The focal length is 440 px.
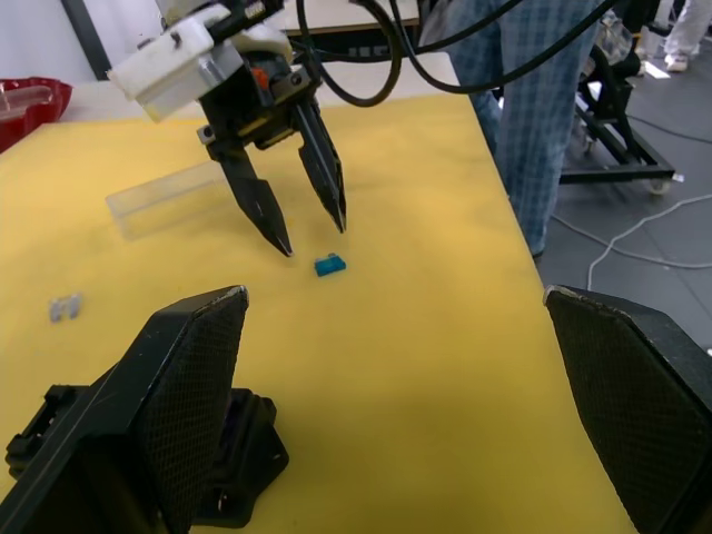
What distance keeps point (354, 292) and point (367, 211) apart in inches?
3.38

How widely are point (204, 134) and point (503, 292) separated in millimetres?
195

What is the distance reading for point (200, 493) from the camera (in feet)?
0.238

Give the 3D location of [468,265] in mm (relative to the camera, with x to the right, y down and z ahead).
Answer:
(65, -2, 265)

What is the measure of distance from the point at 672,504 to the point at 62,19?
1352mm

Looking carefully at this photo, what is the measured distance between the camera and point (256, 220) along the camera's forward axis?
263 mm

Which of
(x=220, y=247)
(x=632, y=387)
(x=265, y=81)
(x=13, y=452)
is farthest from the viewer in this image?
(x=220, y=247)

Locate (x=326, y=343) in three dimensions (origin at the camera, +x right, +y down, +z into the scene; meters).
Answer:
(-0.017, 0.038, 0.226)

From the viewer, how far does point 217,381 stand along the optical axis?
0.081m

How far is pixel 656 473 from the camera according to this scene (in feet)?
0.213

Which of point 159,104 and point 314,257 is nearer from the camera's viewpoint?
point 159,104

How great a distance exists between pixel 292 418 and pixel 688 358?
0.160 metres

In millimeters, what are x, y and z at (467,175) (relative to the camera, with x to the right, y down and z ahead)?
(85, -74, 353)

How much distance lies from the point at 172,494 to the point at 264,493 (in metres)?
0.120

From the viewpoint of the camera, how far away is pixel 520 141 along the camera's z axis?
1086 millimetres

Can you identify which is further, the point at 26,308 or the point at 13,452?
the point at 26,308

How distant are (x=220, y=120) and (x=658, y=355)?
0.241m

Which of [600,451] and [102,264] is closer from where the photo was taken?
[600,451]

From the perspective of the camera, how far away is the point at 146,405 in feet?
0.187

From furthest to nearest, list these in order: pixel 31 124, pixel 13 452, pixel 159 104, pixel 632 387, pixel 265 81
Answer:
pixel 31 124 > pixel 265 81 > pixel 159 104 > pixel 13 452 > pixel 632 387

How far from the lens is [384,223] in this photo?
12.07 inches

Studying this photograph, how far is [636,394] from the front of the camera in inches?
2.75

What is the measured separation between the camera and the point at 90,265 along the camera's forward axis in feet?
0.987
